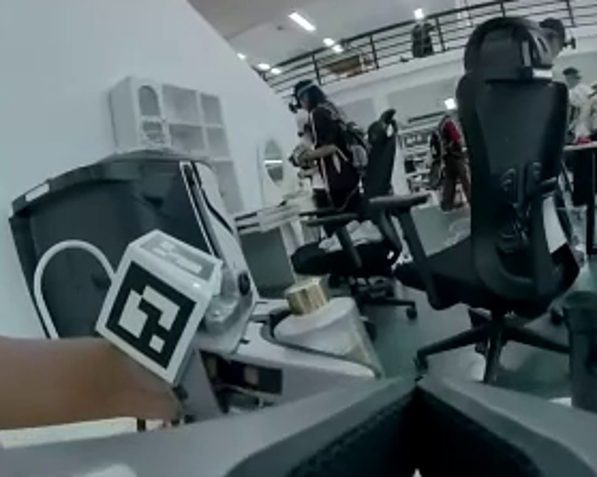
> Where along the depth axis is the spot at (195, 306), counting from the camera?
0.20 meters
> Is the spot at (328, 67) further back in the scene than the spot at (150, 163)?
yes
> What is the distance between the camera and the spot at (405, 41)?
4.85 meters
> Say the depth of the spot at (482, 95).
0.60 meters
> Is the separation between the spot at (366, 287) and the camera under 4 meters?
yes
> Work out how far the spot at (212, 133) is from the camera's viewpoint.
2.78 meters
